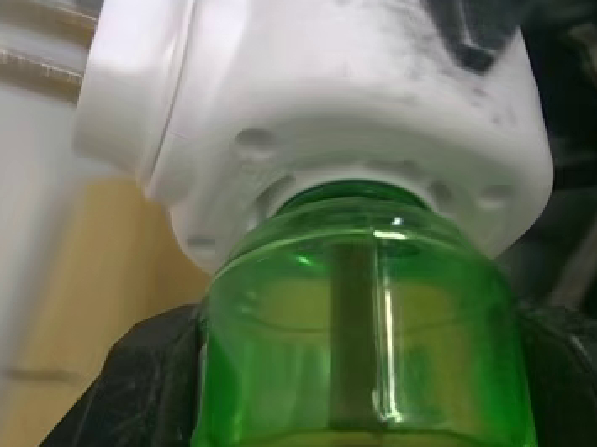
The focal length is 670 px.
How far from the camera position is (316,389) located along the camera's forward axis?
0.223ft

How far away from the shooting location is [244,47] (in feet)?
0.294

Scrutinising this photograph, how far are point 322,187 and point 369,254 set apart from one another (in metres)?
0.014

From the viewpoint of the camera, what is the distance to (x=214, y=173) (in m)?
0.090

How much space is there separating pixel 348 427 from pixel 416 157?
0.036 metres

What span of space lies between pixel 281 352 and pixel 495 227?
1.55 inches

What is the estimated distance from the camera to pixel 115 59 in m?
0.088

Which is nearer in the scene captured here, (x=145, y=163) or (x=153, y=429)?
(x=153, y=429)

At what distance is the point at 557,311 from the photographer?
0.082 metres

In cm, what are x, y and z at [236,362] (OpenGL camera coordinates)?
(-0.7, -1.5, -7.3)

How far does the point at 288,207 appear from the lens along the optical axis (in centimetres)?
8.5

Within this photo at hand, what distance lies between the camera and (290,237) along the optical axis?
0.078 meters

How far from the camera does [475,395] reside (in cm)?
7.0

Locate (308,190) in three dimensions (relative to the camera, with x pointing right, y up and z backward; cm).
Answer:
(0.1, 0.4, -8.6)

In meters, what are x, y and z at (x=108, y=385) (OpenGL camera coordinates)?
(-0.021, -0.018, -0.071)

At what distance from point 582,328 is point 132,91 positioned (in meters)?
0.064

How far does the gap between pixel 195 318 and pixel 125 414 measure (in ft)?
0.065

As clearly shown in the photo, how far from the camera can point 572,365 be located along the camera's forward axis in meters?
0.072

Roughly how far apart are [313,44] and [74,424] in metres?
0.051

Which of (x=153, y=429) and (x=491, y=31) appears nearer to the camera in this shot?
(x=153, y=429)

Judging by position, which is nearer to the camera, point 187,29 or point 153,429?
point 153,429
